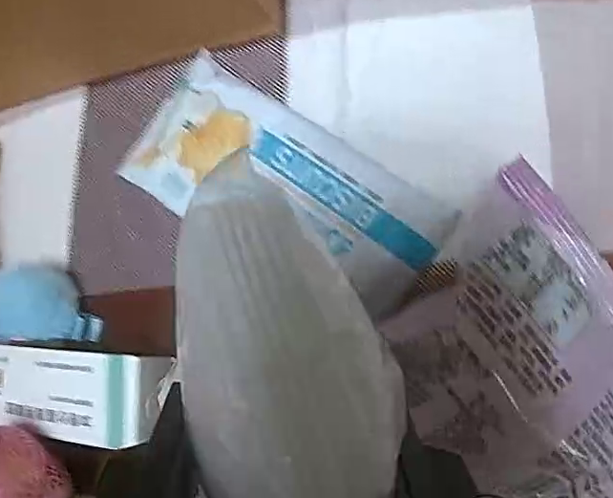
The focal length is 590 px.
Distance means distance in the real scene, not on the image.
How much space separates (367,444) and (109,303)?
182 millimetres

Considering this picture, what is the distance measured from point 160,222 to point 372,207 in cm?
9.5

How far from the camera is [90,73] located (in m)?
0.26

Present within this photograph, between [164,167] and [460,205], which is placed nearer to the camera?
[460,205]

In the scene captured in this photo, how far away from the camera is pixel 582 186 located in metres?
0.20

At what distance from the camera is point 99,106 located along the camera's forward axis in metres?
0.27

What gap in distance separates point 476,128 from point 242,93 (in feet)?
0.31

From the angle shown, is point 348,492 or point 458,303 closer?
point 348,492

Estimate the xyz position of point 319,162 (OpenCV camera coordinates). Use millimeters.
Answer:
(5, -32, 212)

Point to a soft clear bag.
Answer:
(285,377)

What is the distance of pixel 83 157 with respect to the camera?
26.5 centimetres

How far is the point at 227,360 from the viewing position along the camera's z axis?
9.3 cm

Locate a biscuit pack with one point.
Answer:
(294,176)

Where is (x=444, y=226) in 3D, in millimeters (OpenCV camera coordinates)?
(48, -8, 202)

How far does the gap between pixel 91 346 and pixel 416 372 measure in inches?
5.85

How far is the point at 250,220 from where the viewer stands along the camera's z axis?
9.6 cm

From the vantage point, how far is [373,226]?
20.3 centimetres

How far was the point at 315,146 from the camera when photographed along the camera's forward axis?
0.21 meters

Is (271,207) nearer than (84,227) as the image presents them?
Yes
